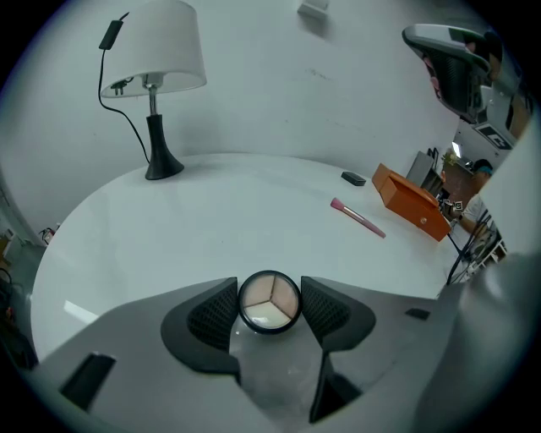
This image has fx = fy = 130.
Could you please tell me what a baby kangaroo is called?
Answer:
It is called a joey.
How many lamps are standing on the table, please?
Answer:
There is one lamp.
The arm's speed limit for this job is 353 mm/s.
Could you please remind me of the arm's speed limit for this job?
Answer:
It is 353 mm/s.
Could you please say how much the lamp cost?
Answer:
Sorry, the photo can't tell me that.
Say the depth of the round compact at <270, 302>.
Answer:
7.8 cm.
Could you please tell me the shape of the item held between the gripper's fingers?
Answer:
It is round.
